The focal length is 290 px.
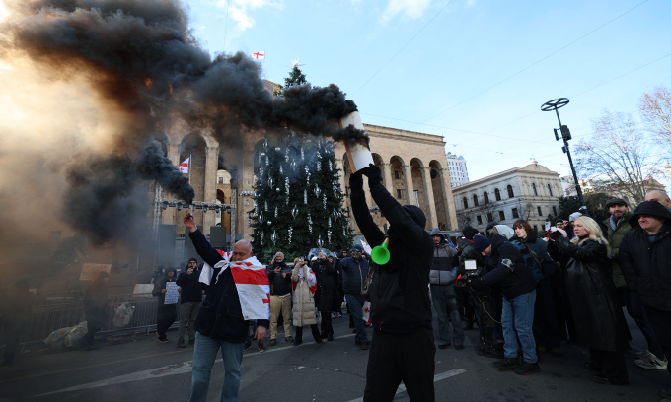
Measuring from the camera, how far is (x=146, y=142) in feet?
15.4

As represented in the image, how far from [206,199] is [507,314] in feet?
72.5

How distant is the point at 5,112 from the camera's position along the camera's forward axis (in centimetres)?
435

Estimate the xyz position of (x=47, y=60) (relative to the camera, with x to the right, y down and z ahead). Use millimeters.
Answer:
(-3933, -1922, 3973)

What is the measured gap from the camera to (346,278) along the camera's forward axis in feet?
22.1

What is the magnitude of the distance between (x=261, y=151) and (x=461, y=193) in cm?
5978

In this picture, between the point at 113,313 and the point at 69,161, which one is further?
the point at 113,313

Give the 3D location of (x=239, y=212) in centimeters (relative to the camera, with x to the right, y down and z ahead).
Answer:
(-705, 83, 2130)

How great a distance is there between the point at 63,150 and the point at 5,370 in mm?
4563

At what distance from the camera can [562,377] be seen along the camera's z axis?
3.87 meters

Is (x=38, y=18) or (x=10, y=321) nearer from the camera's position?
(x=38, y=18)

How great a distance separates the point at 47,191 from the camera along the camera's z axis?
197 inches

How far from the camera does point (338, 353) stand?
5.62 metres

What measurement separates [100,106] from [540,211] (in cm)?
6070

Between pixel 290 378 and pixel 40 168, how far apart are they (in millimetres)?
5334

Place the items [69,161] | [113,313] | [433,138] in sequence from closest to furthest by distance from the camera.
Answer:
[69,161]
[113,313]
[433,138]

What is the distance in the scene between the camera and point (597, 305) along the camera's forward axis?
3.81 metres

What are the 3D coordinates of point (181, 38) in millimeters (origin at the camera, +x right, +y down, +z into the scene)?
(-2248, -2363, 4230)

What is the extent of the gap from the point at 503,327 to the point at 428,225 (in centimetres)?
3056

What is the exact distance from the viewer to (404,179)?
34469 millimetres

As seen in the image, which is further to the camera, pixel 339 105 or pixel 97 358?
pixel 97 358

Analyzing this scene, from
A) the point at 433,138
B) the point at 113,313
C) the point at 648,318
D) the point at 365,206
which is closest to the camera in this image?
the point at 365,206

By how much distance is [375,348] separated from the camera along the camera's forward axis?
2.11m
